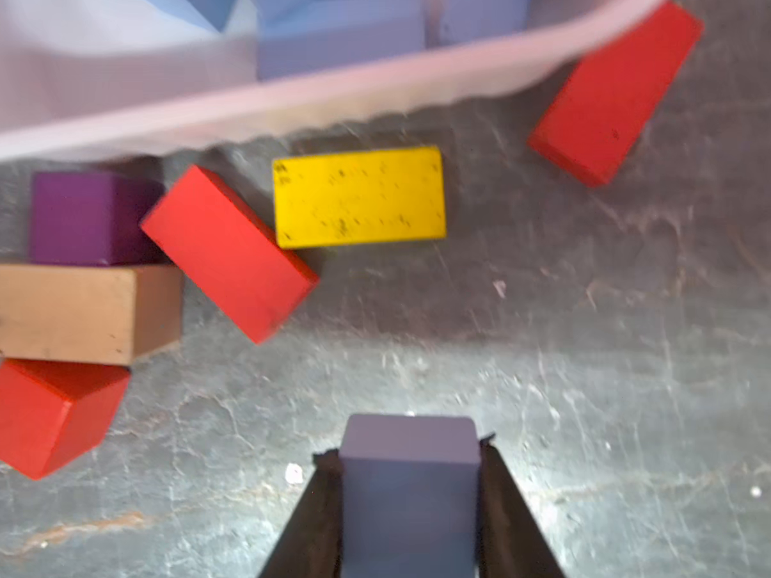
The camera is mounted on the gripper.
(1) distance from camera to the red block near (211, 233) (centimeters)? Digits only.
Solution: 15.4
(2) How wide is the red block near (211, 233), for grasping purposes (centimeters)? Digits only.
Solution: 3.1
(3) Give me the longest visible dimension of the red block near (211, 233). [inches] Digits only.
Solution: 2.4
